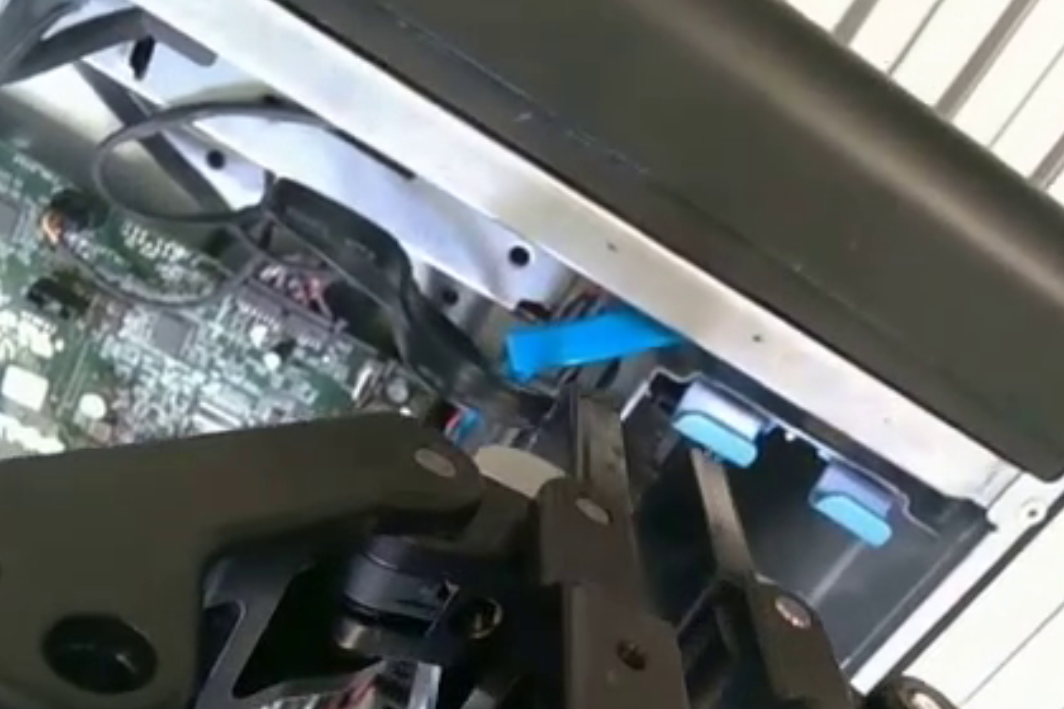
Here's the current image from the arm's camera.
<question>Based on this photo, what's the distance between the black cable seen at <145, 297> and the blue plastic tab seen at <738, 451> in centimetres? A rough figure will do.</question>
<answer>distance from the black cable seen at <145, 297> to the blue plastic tab seen at <738, 451> is roughly 22 cm</answer>
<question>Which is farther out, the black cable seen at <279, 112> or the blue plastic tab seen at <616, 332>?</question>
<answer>Between the black cable seen at <279, 112> and the blue plastic tab seen at <616, 332>, the greater distance from the camera belongs to the black cable.</answer>
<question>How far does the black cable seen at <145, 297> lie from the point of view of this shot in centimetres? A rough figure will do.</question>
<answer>The estimated depth of the black cable seen at <145, 297> from the camera is 32 cm.</answer>
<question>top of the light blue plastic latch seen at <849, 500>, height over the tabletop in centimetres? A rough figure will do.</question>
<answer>The top of the light blue plastic latch seen at <849, 500> is 16 cm above the tabletop.</answer>
